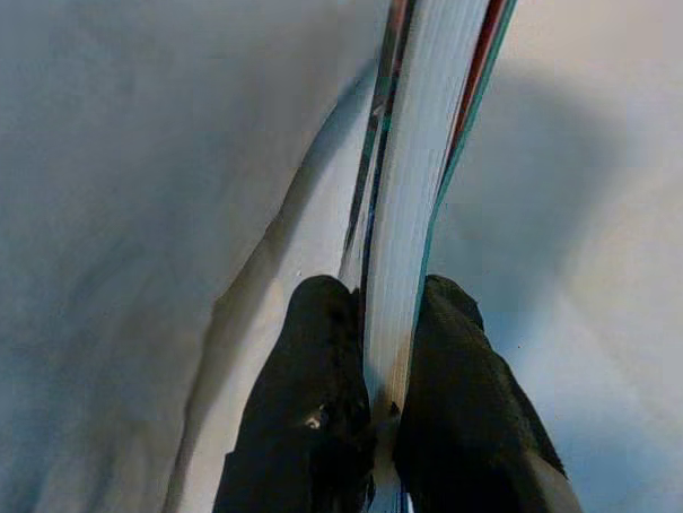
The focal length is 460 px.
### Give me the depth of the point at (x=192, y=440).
~26.7 cm

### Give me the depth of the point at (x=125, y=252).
~19.5 cm

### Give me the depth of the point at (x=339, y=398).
~6.0 cm

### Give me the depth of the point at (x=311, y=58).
~27.5 cm

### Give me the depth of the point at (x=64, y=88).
~18.6 cm

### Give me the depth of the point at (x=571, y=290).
~21.6 cm

